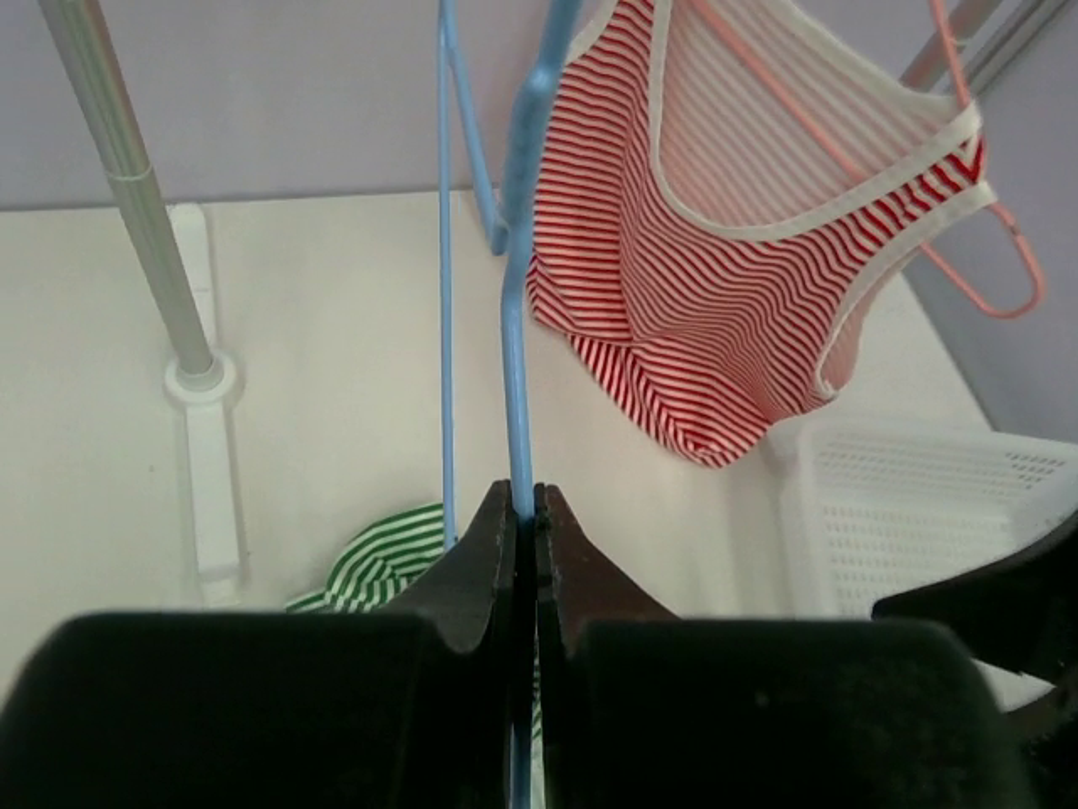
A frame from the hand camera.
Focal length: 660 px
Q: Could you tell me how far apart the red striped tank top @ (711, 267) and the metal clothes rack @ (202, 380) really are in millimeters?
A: Around 413 mm.
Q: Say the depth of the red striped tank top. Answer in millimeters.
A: Roughly 489 mm from the viewpoint.
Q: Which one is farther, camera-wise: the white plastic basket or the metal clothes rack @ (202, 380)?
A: The white plastic basket sits farther back.
